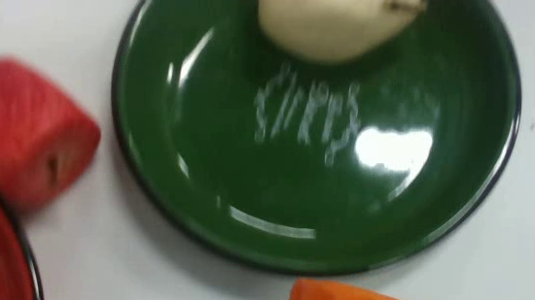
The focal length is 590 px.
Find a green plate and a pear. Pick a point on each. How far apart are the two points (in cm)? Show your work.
Green plate: at (302, 169), depth ≈ 35.1 cm
Pear: at (323, 31), depth ≈ 32.5 cm
Difference across the image ≈ 7.4 cm
Depth difference = 35.1 - 32.5 = 2.6 cm
Distance = √(difference across the image² + depth difference²) = √(7.4² + 2.6²) = 7.8 cm
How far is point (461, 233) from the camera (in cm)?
34.2
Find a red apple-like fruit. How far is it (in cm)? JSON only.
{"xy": [25, 135], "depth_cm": 29.6}
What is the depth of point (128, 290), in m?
0.337
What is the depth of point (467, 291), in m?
0.334
